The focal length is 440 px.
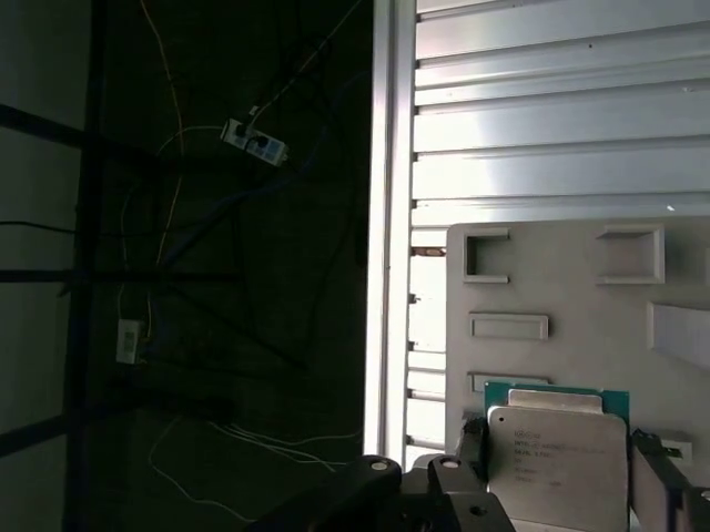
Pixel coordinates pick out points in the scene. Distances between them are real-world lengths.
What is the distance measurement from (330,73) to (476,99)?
97.1 cm

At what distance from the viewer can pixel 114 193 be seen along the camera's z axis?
1444 millimetres

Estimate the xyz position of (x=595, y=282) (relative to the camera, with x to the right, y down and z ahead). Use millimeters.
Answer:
(170, 5, 307)

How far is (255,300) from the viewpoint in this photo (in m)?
1.268

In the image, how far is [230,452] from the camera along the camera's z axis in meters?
1.282

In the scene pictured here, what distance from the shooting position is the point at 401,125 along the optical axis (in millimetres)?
360

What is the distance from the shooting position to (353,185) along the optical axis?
1.181 m

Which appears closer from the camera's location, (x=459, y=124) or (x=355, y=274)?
(x=459, y=124)

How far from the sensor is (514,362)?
0.324 metres

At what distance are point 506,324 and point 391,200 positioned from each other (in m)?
0.134

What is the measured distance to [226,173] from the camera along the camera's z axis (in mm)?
1306

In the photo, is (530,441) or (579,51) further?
(579,51)

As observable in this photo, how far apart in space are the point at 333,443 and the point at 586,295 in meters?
1.001

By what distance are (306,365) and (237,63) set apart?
907mm

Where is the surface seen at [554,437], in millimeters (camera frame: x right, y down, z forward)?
(64, 52, 140)

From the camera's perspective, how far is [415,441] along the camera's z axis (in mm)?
352

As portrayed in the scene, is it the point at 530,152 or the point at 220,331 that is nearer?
the point at 530,152
